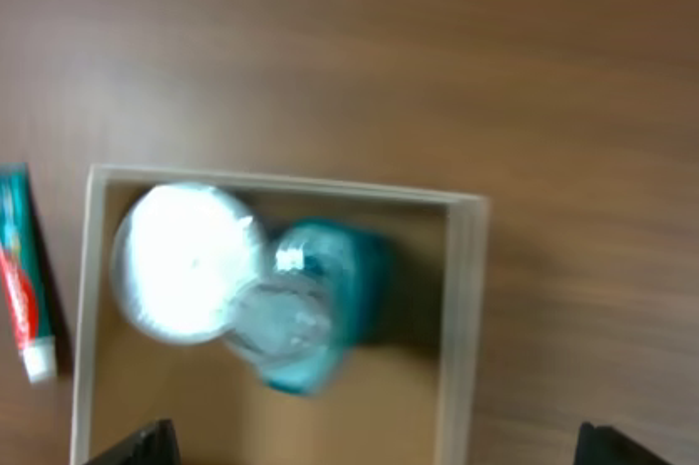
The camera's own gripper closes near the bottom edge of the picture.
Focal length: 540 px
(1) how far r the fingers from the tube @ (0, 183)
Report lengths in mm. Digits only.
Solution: 396
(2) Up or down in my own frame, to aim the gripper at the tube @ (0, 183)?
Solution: down
